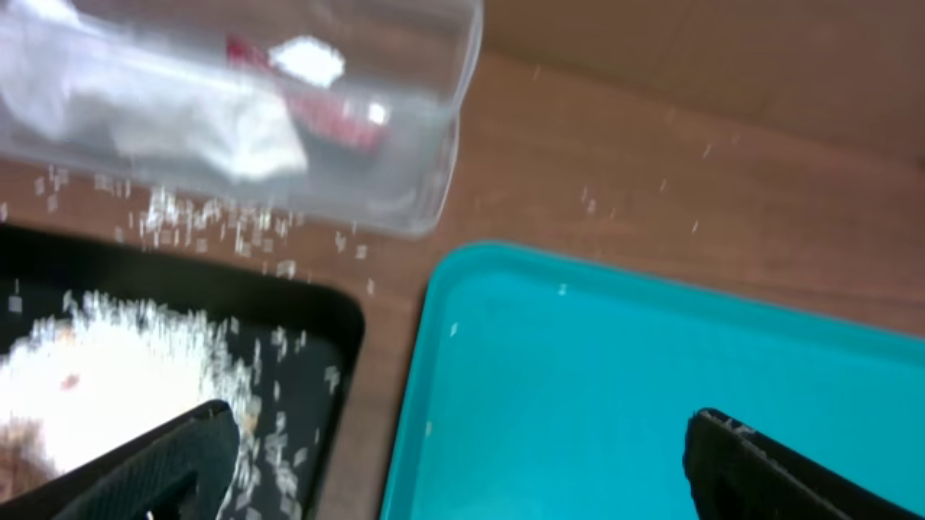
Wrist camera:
The forward distance from the fingertips along the tool axis to the black tray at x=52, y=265 is 0.14 metres.
Taken left-right from the claw, the black tray is located 0.21 metres left.
